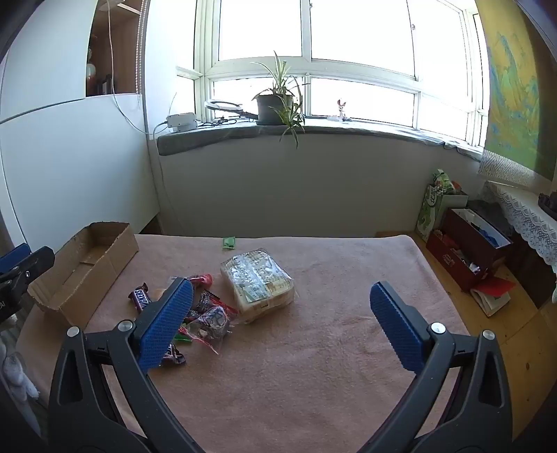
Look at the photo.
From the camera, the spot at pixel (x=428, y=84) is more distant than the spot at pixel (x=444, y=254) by 0.488 m.
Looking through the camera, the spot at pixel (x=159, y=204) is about 0.838 m away.
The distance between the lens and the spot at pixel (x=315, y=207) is 0.826 m.
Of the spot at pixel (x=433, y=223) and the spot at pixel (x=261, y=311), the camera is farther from the spot at pixel (x=433, y=223).
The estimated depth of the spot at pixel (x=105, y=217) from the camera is 0.510 m.
